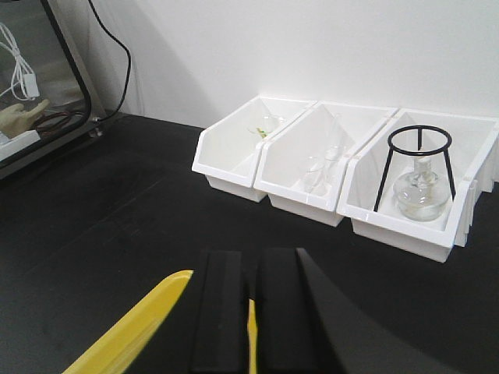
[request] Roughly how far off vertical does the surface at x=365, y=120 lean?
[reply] 5 degrees
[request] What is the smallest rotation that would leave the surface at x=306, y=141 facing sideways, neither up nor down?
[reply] 6 degrees
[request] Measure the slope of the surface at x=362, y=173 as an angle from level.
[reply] 81 degrees
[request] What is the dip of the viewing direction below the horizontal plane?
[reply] 34 degrees
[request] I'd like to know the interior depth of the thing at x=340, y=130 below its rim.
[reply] 10.5 centimetres
